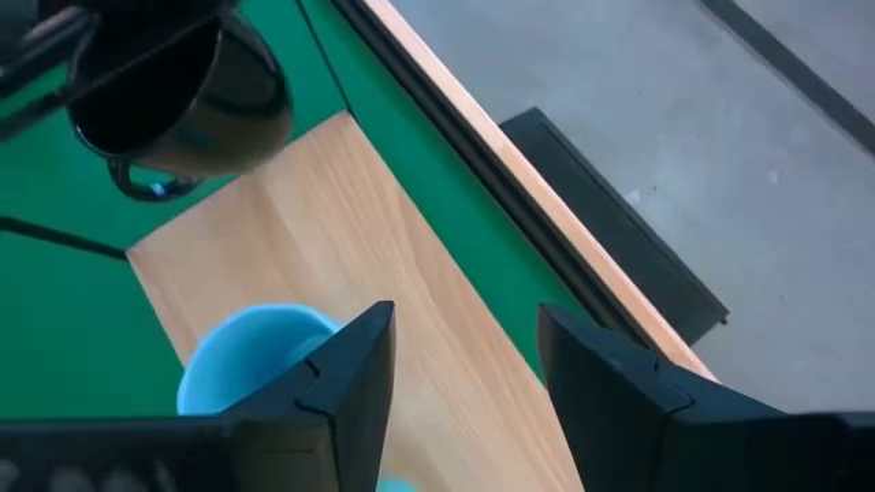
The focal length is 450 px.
gripper has to go left to reach the mug at [263, 340]? Return a boolean. true
How far above or below the gripper's pointing line is the mug at [263, 340] in the wrist camera image? No need to be exact. down: 8 cm
How much further along its pointing direction must the tool tip go to reach the level of the mug at [263, 340]? No need to be exact. 12 cm
